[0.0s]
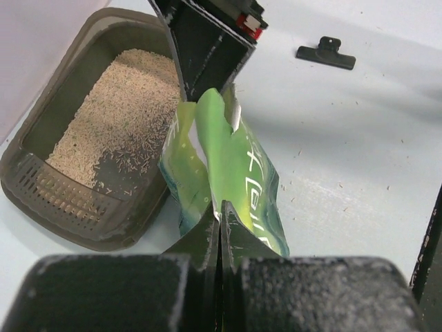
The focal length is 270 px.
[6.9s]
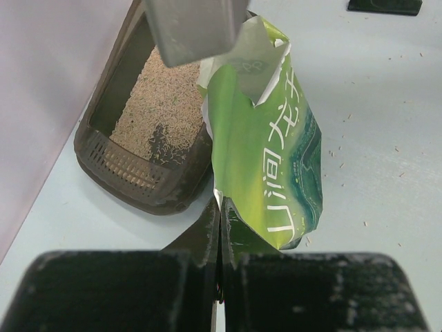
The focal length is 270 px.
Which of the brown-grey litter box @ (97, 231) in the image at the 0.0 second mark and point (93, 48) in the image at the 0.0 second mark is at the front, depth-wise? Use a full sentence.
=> Looking at the brown-grey litter box @ (97, 231) in the image at the 0.0 second mark and point (93, 48) in the image at the 0.0 second mark, what sits nearer the lens is the brown-grey litter box @ (97, 231) in the image at the 0.0 second mark.
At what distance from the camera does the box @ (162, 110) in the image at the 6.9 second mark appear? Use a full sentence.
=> The distance between the lens and the box @ (162, 110) in the image at the 6.9 second mark is 50.5 centimetres.
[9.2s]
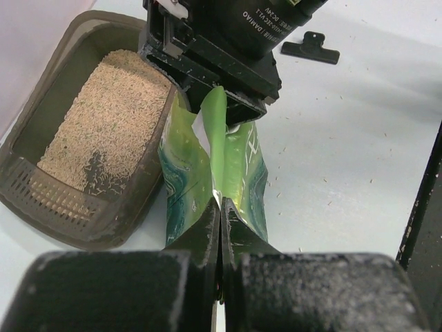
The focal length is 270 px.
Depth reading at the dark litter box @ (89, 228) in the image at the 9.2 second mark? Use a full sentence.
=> In camera coordinates, the dark litter box @ (89, 228) in the image at the 9.2 second mark has a depth of 35.8 centimetres.
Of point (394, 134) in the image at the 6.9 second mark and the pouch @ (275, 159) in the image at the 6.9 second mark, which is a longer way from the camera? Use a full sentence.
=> Between point (394, 134) in the image at the 6.9 second mark and the pouch @ (275, 159) in the image at the 6.9 second mark, the greater distance from the camera belongs to point (394, 134) in the image at the 6.9 second mark.
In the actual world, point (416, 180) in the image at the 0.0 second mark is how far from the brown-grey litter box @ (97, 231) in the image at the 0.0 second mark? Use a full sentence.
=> Measured point to point, point (416, 180) in the image at the 0.0 second mark and the brown-grey litter box @ (97, 231) in the image at the 0.0 second mark are 46.5 centimetres apart.
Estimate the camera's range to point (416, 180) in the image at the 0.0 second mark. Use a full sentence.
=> The range from the camera to point (416, 180) in the image at the 0.0 second mark is 40.6 centimetres.
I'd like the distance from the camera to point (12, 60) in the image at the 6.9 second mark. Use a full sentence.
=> Point (12, 60) in the image at the 6.9 second mark sits 44.1 centimetres from the camera.
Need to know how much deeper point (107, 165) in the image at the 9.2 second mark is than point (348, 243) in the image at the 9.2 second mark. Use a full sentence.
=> The depth of point (107, 165) in the image at the 9.2 second mark minus the depth of point (348, 243) in the image at the 9.2 second mark comes out to 6.8 centimetres.
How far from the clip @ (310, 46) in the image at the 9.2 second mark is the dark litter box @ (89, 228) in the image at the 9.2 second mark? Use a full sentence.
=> The clip @ (310, 46) in the image at the 9.2 second mark lies at a distance from the dark litter box @ (89, 228) in the image at the 9.2 second mark of about 46.0 centimetres.
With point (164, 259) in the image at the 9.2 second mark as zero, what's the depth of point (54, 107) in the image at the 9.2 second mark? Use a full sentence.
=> The camera's distance to point (54, 107) in the image at the 9.2 second mark is greater than its distance to point (164, 259) in the image at the 9.2 second mark by 42.4 centimetres.
